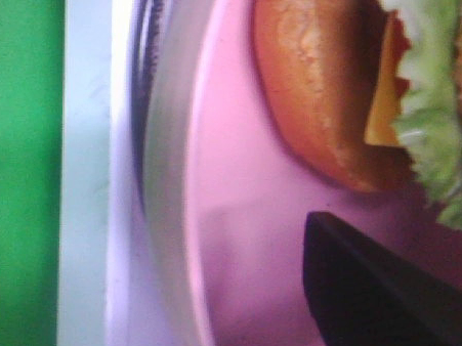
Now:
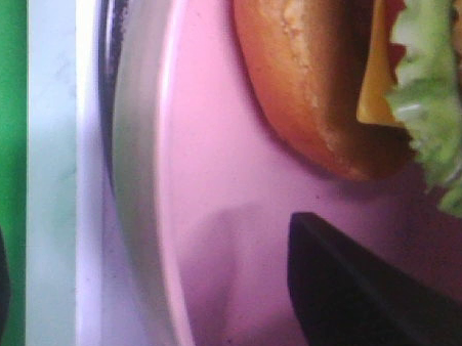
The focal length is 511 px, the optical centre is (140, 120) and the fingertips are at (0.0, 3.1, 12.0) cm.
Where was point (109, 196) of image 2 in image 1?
[138, 208]
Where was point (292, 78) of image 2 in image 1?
[307, 101]
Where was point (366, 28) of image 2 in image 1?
[375, 60]
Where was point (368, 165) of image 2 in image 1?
[376, 179]
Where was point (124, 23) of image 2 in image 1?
[157, 49]
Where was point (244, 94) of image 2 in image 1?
[263, 113]
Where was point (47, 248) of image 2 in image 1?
[80, 249]
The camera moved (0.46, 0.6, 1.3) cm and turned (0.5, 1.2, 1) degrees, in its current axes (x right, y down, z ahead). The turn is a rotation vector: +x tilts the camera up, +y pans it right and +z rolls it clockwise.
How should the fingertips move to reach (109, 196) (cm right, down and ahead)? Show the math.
Match in image 1: (138, 208)
Lens distortion: small
Corrected for the turn = (138, 208) rotated by (-0.5, -1.2, -1) degrees = (129, 213)
Parallax in x = 129 - 109 = 20 px
Pixels from centre = 129 - 140 = -11 px
Depth = (focal length * move right - pixels from centre * move ahead) / parallax = (511 * 0.46 - (-11) * 1.3) / 20 = (235.06 - (-14.3)) / 20 = 249.36 / 20 = 12.5 cm
Right of the camera = (x - centre x) * depth / focal length = (109 - 140) * 12.5 / 511 = -0.8 cm
Down from the camera = (y - centre y) * depth / focal length = (196 - 120) * 12.5 / 511 = 1.9 cm
From the fingertips = (right, down, depth) - fingertips = (-0.8, 1.9, 12.5) - (0.0, 3.1, 12.0) = (-0.8, -1.2, 0.5) cm
Would closing now pinch that exact spot? maybe
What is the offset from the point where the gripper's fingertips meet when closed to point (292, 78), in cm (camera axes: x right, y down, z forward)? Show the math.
Match in image 1: (307, 101)
Lens distortion: small
Corrected for the turn = (307, 101) rotated by (-0.5, -1.2, -1) degrees = (295, 103)
Parallax in y = 103 - 78 = 25 px
Pixels from centre = 103 - 120 = -17 px
Depth = (focal length * move down - pixels from centre * move ahead) / parallax = (511 * 0.6 - (-17) * 1.3) / 25 = (306.6 - (-22.1)) / 25 = 328.7 / 25 = 13.1 cm
Right of the camera = (x - centre x) * depth / focal length = (292 - 140) * 13.1 / 511 = 3.9 cm
Down from the camera = (y - centre y) * depth / focal length = (78 - 120) * 13.1 / 511 = -1.1 cm
From the fingertips = (right, down, depth) - fingertips = (3.9, -1.1, 13.1) - (0.0, 3.1, 12.0) = (3.9, -4.2, 1.1) cm
Would closing now pinch that exact spot? no
